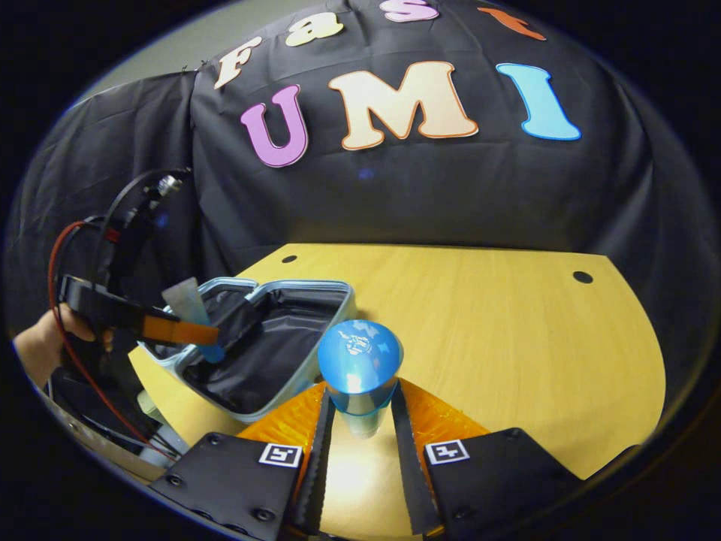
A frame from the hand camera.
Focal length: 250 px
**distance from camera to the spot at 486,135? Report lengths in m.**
0.483 m

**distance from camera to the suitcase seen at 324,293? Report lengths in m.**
0.456 m

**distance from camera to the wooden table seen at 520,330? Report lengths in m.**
0.349 m

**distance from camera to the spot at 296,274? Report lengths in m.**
0.701 m

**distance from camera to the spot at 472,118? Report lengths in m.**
0.471 m

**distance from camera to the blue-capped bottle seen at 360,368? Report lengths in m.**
0.081 m

